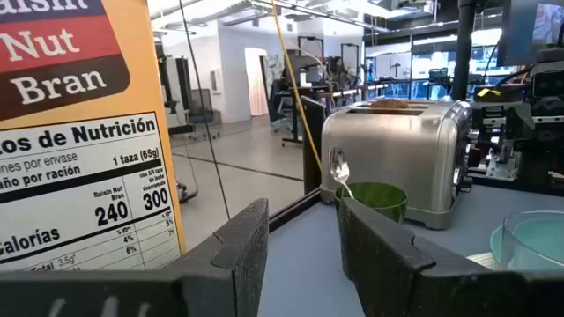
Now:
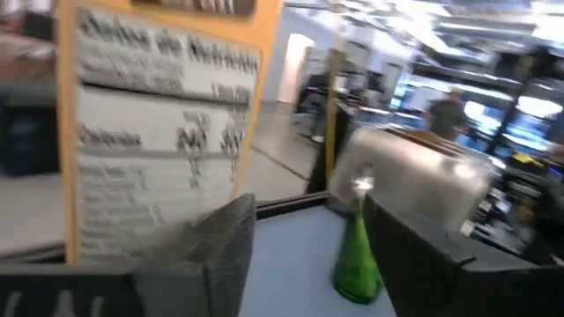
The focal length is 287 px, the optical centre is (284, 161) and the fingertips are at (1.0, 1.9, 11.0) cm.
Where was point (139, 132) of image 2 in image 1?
[54, 226]
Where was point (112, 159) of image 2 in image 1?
[34, 258]
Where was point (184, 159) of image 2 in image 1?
[112, 232]
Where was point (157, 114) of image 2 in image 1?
[66, 204]
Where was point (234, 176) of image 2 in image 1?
[172, 227]
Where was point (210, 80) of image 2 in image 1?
[110, 156]
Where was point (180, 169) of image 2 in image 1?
[110, 242]
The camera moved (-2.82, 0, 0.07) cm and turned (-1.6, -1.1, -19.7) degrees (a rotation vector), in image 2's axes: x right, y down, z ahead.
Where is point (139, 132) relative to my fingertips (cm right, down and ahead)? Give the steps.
Match in image 1: (54, 226)
Lens distortion: small
With the camera's turn undone = (54, 226) rotated by (1.6, 1.1, 19.7) degrees = (56, 138)
Parallax in x = 56 − 139 = -83 px
Pixels from centre = 56 − 284 = -228 px
Depth = (focal length × move right − pixels from centre × move ahead) ÷ parallax = (287 × (-2.82) − (-228) × 0.07) ÷ (-83) = (-809.34 − (-15.96)) ÷ (-83) = -793.38 ÷ (-83) = 9.6 cm
Right of the camera = (x − centre x) × depth ÷ focal length = (139 − 284) × 9.6 ÷ 287 = -4.9 cm
Down from the camera = (y − centre y) × depth ÷ focal length = (132 − 161) × 9.6 ÷ 287 = -1.0 cm
Offset = (right, down, depth) − fingertips = (-4.9, -1.0, 9.6) − (1.0, 1.9, 11.0) = (-5.9, -2.9, -1.4) cm
Would closing now pinch that exact spot? no
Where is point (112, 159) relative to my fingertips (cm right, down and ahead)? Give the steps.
Match in image 1: (34, 258)
Lens distortion: small
With the camera's turn undone = (34, 258) rotated by (1.6, 1.1, 19.7) degrees = (28, 161)
Parallax in x = 28 − 112 = -84 px
Pixels from centre = 28 − 284 = -256 px
Depth = (focal length × move right − pixels from centre × move ahead) ÷ parallax = (287 × (-2.82) − (-256) × 0.07) ÷ (-84) = (-809.34 − (-17.92)) ÷ (-84) = -791.42 ÷ (-84) = 9.4 cm
Right of the camera = (x − centre x) × depth ÷ focal length = (112 − 284) × 9.4 ÷ 287 = -5.6 cm
Down from the camera = (y − centre y) × depth ÷ focal length = (159 − 161) × 9.4 ÷ 287 = -0.1 cm
Offset = (right, down, depth) − fingertips = (-5.6, -0.1, 9.4) − (1.0, 1.9, 11.0) = (-6.6, -2.0, -1.6) cm
Would closing now pinch that exact spot? no
